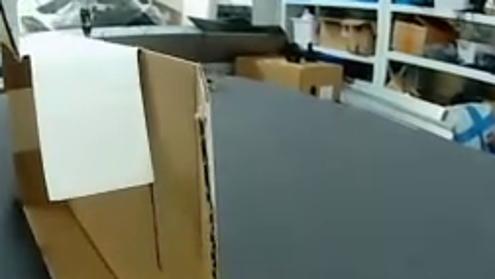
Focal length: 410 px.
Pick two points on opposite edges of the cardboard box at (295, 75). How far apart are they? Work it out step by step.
Actual size ≈ 61.7 cm
Opposite edges: (237, 66), (342, 83)
Size in the image = sqrt((342 - 237)^2 + (83 - 66)^2) = 106 px
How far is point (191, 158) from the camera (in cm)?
11.8
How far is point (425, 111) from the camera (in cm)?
224.7
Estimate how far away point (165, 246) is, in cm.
15.0
